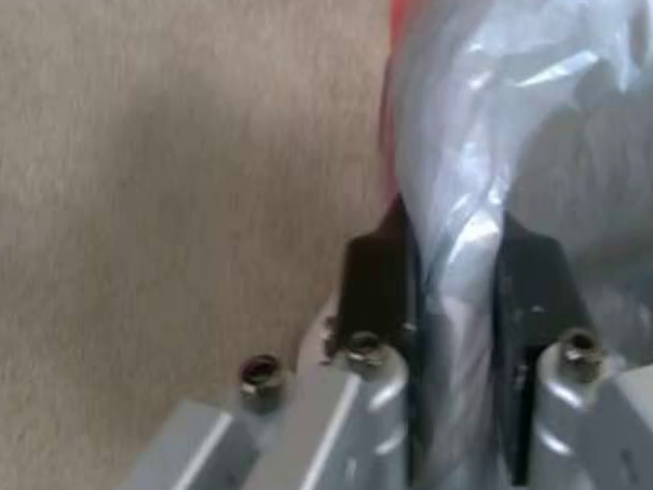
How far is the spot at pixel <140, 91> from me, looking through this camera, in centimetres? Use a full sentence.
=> From where the picture was taken, the spot at pixel <140, 91> is about 36.5 cm away.
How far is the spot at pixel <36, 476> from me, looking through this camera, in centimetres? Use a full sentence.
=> From where the picture was taken, the spot at pixel <36, 476> is about 31.3 cm away.
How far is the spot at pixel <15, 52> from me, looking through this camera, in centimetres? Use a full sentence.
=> From where the picture was taken, the spot at pixel <15, 52> is about 34.9 cm away.
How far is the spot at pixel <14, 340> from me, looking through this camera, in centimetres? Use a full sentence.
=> From where the picture was taken, the spot at pixel <14, 340> is about 32.1 cm away.
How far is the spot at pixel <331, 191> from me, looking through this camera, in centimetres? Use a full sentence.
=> From where the picture was taken, the spot at pixel <331, 191> is about 38.9 cm away.
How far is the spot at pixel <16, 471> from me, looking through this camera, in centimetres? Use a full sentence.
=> From where the picture was taken, the spot at pixel <16, 471> is about 31.1 cm away.
